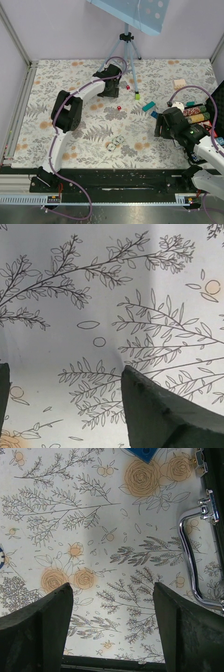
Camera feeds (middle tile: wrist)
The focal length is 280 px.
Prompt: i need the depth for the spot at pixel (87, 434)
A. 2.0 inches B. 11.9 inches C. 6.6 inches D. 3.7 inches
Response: C

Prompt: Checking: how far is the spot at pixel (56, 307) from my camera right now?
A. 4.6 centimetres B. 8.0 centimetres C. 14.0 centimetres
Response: C

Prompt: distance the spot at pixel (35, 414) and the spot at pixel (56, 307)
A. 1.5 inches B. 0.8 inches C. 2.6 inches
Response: C

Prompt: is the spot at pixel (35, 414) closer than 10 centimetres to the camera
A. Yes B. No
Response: B

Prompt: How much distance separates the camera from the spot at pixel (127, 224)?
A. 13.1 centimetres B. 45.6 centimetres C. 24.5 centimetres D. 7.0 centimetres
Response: A

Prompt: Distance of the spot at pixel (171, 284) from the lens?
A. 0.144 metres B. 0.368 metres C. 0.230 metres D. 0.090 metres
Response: A

